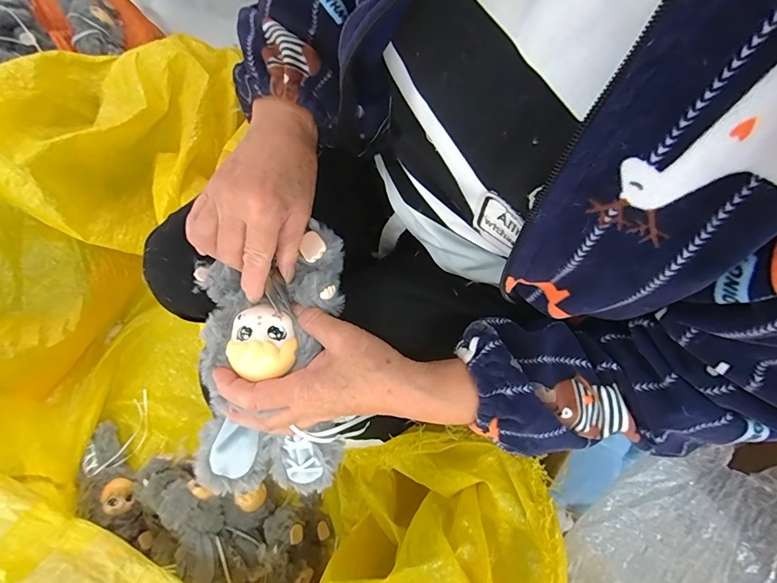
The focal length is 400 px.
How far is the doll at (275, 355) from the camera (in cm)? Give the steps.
Edge pixels: (311, 219), (311, 494)
Real size ~ 22.2 cm
Apparent size = 494 - 219 = 275 px
Distance = focal length * real size / apparent size = 400 * 22.2 / 275 = 32.3 cm
